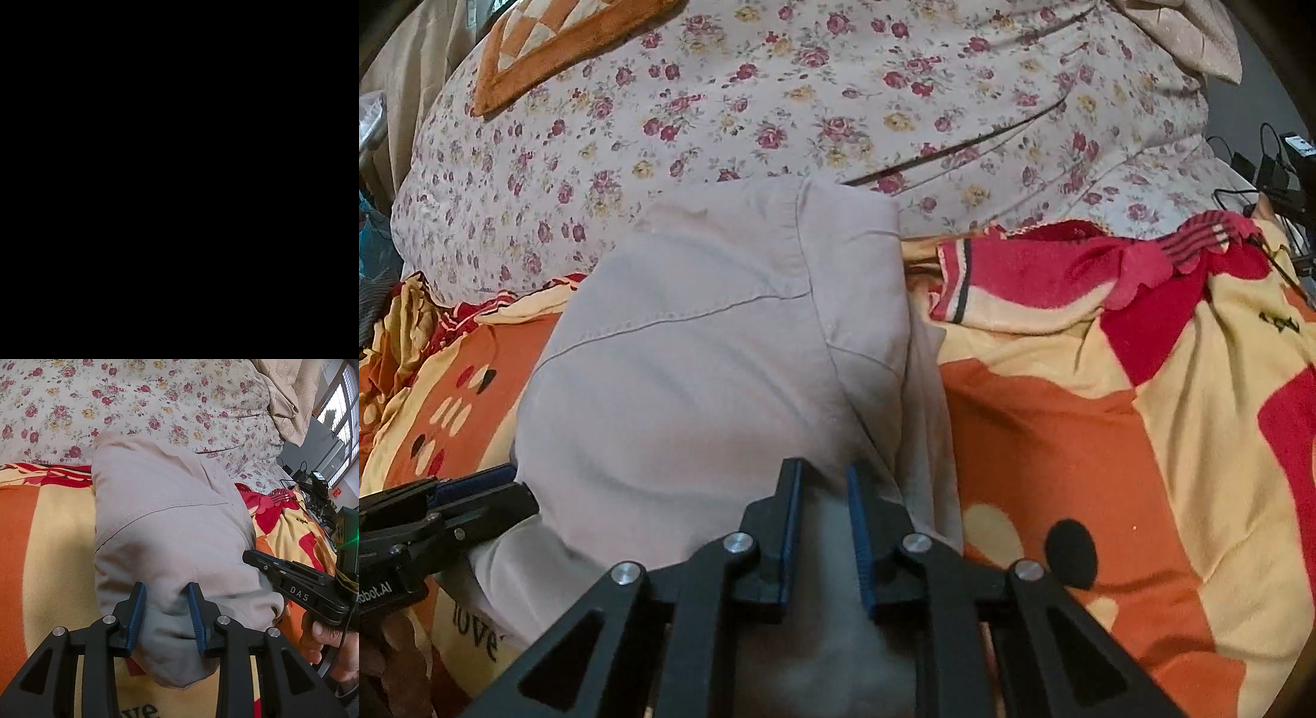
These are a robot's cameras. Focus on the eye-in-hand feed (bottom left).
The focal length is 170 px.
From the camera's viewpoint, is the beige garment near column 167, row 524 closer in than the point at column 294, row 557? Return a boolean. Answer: True
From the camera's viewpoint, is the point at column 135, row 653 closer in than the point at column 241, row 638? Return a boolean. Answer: False
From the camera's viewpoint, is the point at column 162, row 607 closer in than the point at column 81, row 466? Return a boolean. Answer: True
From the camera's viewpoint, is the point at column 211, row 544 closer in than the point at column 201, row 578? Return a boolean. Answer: False
